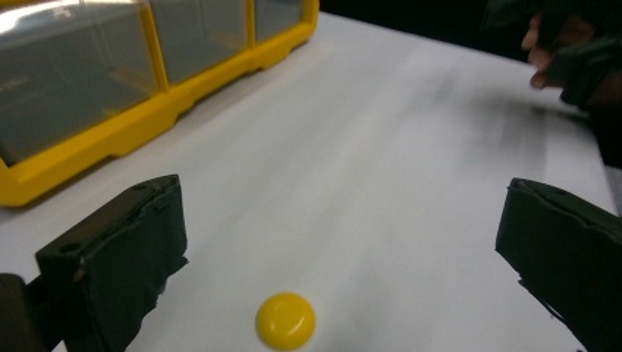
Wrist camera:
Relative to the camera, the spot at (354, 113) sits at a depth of 0.317 meters.
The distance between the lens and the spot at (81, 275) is 0.056 meters.
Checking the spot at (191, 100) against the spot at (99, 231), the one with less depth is the spot at (99, 231).
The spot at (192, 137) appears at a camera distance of 0.265 meters.
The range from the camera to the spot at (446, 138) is 0.297 meters.
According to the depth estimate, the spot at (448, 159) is 0.275 meters from the camera.
